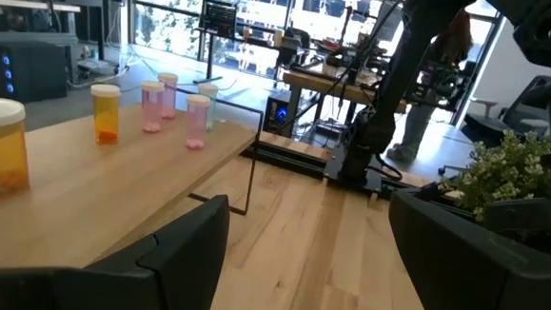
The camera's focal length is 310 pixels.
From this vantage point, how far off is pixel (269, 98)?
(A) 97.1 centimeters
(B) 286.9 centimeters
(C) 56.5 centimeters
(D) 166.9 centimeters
B
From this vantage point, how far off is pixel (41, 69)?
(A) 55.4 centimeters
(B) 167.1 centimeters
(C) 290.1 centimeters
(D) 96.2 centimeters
C
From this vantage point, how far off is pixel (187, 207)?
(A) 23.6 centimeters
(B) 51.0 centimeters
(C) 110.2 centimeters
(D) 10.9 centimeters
B
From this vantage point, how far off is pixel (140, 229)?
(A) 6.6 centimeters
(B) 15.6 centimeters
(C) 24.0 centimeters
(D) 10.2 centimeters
C
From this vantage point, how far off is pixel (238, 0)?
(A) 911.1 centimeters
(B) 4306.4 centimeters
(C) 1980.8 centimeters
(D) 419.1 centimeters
D
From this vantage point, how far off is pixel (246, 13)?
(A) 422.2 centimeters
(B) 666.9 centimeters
A
